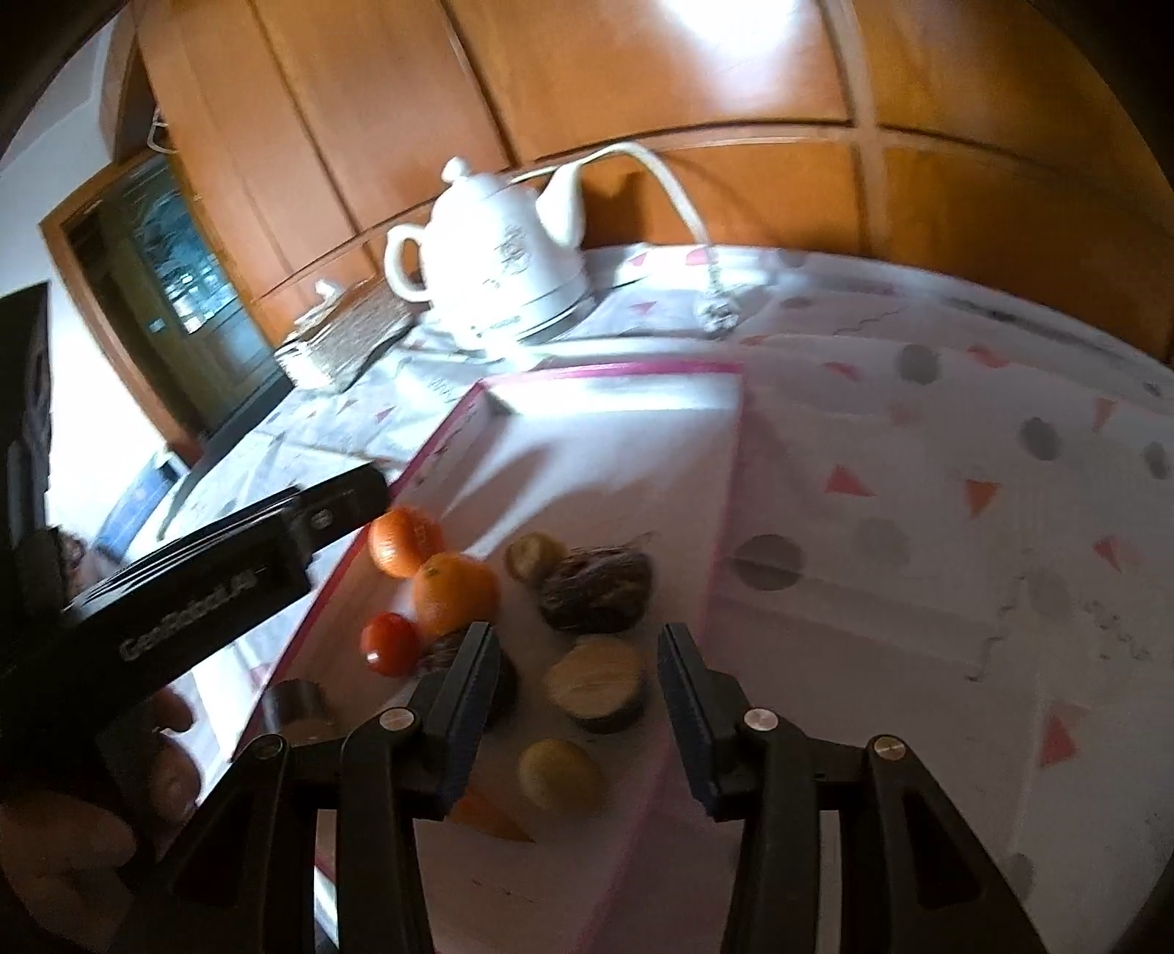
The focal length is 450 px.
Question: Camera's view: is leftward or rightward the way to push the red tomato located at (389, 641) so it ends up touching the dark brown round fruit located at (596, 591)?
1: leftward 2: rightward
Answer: 2

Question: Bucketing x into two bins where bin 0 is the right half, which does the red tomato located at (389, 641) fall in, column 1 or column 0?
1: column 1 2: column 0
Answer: 1

